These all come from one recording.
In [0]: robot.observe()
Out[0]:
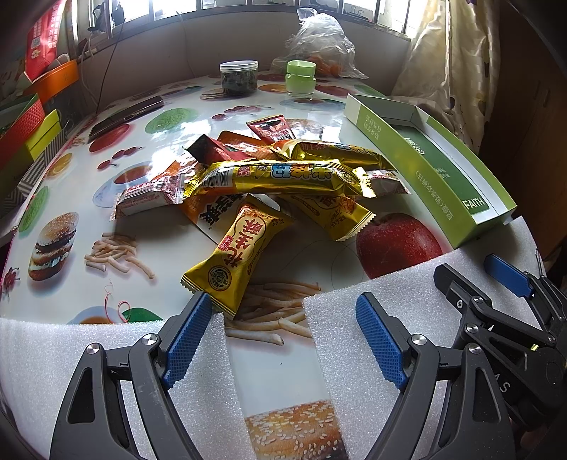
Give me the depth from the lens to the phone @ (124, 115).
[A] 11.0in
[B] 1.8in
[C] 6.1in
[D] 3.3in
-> [A]
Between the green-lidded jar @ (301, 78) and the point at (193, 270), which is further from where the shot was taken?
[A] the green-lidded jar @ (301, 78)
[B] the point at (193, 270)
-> [A]
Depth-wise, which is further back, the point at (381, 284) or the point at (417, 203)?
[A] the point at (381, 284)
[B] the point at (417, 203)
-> [B]
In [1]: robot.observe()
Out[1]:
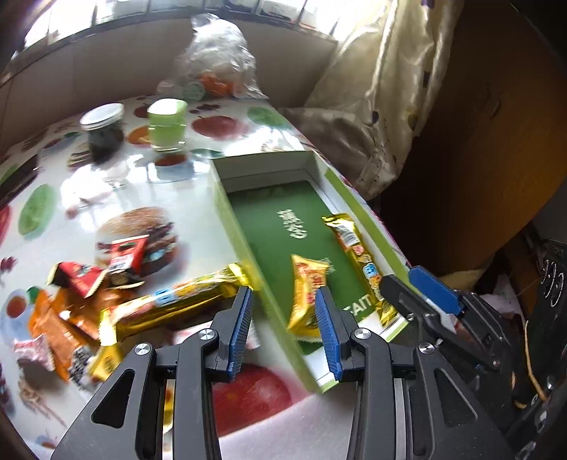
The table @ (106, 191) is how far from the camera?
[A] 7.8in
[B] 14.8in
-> [A]
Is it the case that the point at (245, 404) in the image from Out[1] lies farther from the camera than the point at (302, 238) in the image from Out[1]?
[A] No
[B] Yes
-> [A]
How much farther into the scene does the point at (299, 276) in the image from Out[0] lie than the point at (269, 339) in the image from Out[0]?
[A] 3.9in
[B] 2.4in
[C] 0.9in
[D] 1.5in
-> [C]
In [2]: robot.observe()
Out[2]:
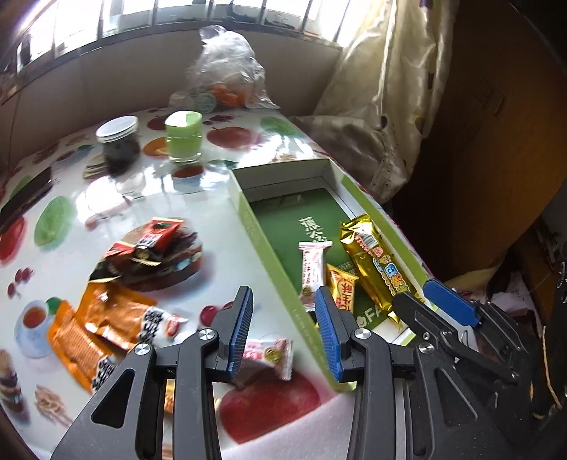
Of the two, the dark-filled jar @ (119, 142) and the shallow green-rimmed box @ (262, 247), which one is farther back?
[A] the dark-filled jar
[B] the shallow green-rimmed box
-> [A]
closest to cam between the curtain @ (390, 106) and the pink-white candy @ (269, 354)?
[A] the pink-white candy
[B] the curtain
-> [A]
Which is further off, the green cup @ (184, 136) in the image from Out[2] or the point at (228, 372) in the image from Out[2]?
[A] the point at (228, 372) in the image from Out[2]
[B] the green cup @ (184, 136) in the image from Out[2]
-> [B]
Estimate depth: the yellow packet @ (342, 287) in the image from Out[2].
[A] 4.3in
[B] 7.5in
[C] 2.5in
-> [B]
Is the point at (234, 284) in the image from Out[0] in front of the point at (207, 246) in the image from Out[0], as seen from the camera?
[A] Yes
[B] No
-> [A]
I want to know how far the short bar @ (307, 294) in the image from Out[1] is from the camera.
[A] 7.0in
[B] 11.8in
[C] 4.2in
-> [A]
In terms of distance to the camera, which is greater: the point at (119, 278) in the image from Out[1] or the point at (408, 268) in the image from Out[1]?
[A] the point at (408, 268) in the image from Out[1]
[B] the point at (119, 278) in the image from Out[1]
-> [A]
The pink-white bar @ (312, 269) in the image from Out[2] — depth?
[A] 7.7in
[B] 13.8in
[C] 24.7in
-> [A]
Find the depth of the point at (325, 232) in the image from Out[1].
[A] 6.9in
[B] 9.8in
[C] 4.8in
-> [B]
